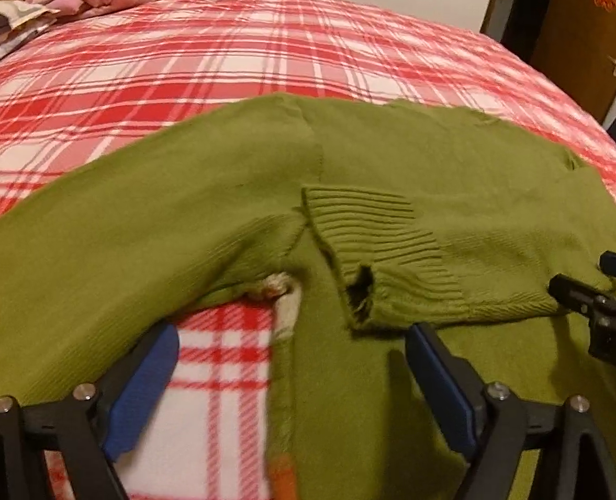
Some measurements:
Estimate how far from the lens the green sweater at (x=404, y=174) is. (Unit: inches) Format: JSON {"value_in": 7.5}
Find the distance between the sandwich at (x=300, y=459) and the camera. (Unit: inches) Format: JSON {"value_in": null}
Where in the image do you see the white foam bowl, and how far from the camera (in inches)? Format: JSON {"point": null, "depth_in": null}
